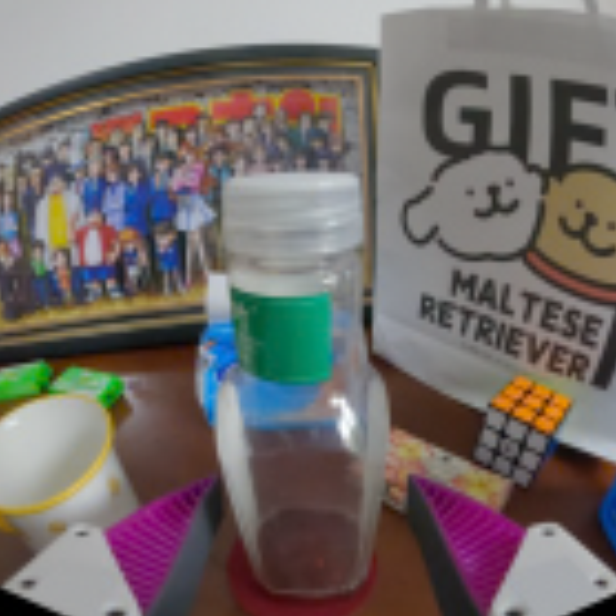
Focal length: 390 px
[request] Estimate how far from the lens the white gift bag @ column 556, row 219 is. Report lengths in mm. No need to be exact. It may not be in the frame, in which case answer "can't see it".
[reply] 226
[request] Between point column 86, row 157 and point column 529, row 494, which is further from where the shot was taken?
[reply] point column 86, row 157
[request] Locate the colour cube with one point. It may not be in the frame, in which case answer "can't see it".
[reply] column 520, row 423
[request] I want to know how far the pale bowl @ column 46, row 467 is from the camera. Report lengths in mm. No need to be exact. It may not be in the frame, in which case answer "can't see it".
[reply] 194
